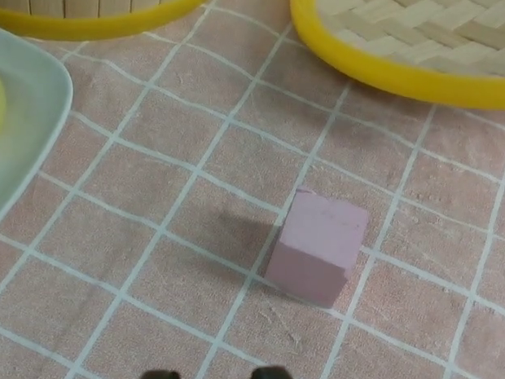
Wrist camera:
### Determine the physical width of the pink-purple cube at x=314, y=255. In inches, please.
1.4

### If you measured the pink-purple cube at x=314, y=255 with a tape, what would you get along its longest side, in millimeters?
49

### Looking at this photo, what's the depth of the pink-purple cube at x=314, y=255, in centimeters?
32.0

